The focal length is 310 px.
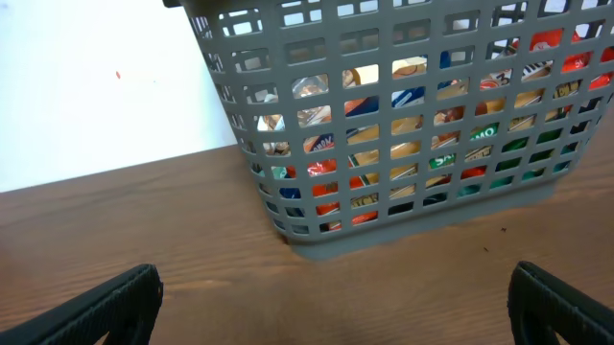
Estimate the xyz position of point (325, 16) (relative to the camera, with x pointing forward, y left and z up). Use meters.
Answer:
(0.193, -0.010, 0.097)

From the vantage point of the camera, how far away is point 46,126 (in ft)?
1.790

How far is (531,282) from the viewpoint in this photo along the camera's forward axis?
7.5cm

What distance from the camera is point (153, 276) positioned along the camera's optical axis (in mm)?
88

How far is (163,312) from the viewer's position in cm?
29.8

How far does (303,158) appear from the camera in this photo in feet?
0.802

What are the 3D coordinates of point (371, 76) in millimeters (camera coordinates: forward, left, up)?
(225, -45, 70)

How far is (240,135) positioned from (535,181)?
30.9 cm

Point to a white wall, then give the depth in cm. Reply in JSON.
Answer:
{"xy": [96, 86], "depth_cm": 52.9}

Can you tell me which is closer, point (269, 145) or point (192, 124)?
point (269, 145)

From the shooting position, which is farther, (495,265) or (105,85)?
(105,85)

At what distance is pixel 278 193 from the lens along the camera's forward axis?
267 millimetres

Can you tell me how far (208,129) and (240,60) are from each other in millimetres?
423

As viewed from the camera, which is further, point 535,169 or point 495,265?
point 535,169

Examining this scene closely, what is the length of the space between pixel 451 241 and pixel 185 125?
1.619 ft

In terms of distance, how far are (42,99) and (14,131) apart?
3.34 inches

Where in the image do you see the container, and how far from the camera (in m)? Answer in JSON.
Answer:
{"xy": [403, 125], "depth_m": 0.253}

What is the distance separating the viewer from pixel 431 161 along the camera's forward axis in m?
0.281

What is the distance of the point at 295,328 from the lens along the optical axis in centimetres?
26.5
